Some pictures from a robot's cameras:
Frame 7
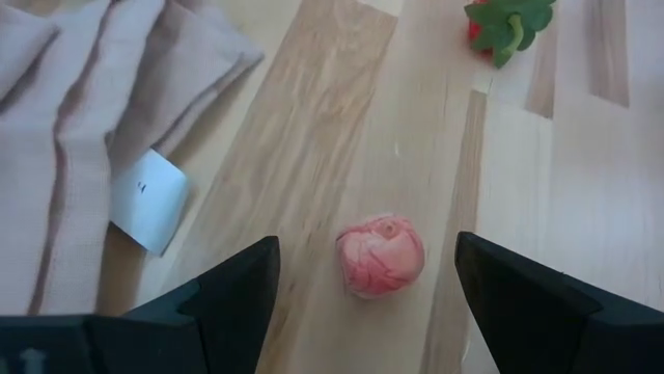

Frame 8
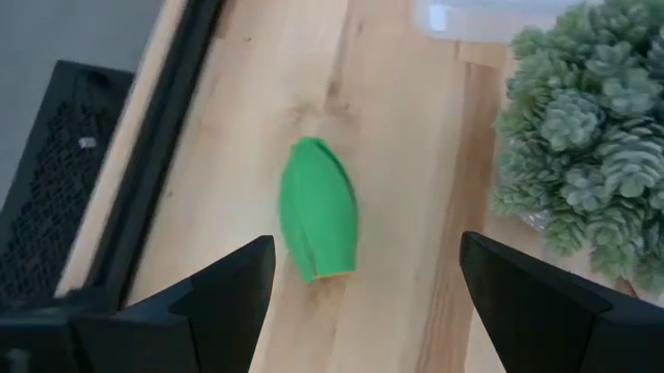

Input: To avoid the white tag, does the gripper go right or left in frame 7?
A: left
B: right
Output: B
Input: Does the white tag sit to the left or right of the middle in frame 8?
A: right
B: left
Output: A
